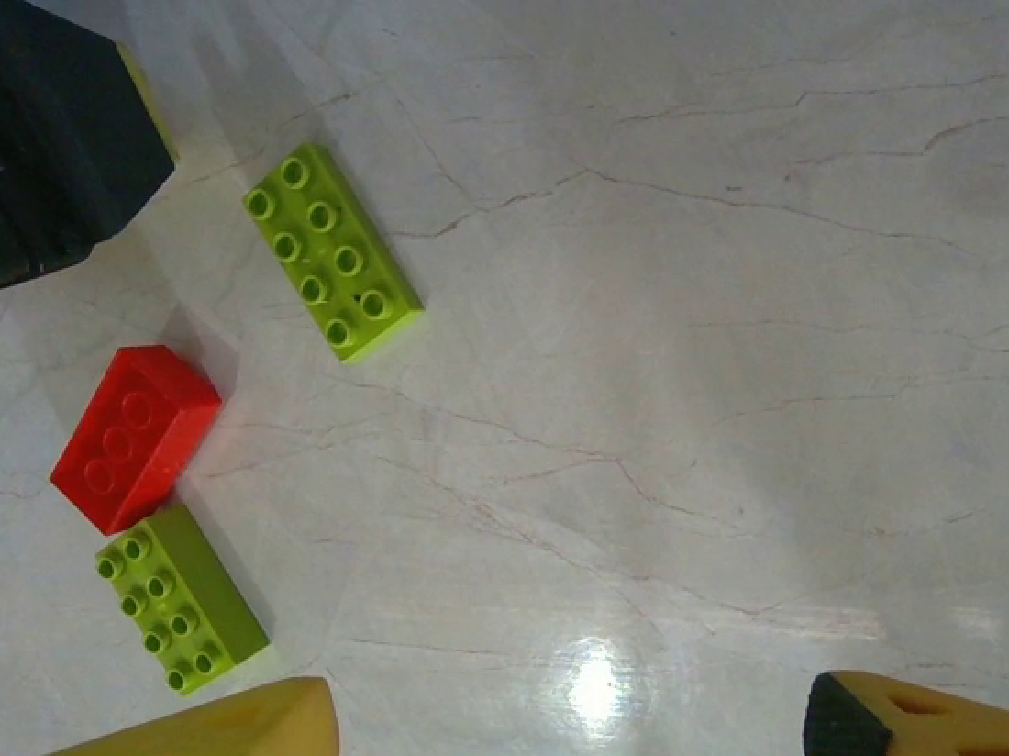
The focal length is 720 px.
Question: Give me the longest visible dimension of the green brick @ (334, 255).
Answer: About 6.3 cm.

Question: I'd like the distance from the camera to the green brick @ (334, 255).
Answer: The green brick @ (334, 255) sits about 22.3 cm away.

